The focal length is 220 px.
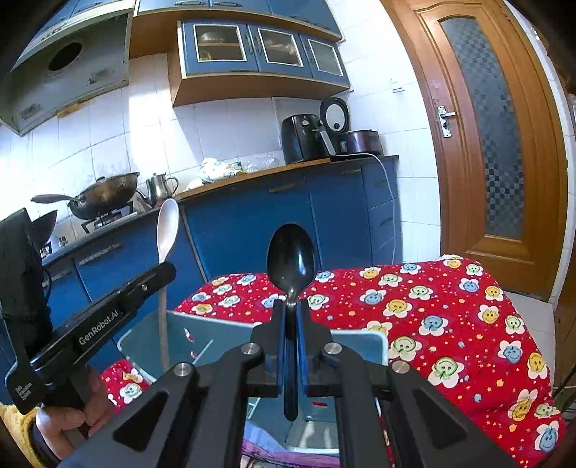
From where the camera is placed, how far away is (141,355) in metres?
0.145

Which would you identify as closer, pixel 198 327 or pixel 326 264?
pixel 198 327

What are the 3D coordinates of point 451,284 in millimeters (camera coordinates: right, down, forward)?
(249, 53, 269)

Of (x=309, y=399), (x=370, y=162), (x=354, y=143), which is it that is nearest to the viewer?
(x=309, y=399)

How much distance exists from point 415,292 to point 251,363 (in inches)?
11.56

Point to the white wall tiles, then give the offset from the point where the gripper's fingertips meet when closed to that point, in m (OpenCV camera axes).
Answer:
[152,118], offset (-0.706, -0.714, 0.697)

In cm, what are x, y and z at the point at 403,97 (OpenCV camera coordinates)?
(68.8, -91.4, 95.3)

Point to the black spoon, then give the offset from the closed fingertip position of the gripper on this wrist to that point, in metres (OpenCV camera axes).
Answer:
[291,255], offset (0.000, -0.033, 0.002)

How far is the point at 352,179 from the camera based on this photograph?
984 millimetres

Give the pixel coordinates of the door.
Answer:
(493,136)

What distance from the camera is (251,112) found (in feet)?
3.712

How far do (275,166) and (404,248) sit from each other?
1.032 m

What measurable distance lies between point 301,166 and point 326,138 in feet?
1.188

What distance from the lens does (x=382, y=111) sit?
1113 millimetres

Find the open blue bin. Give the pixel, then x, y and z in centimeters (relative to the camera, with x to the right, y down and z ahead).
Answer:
[215, 328], at (-5.5, 5.9, 15.1)

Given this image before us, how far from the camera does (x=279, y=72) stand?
865mm

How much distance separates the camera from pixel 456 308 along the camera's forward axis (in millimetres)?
222

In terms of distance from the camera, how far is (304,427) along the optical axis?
15.3cm

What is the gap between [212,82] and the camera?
76.8 centimetres

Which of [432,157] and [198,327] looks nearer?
[198,327]

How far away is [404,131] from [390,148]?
15.6 cm
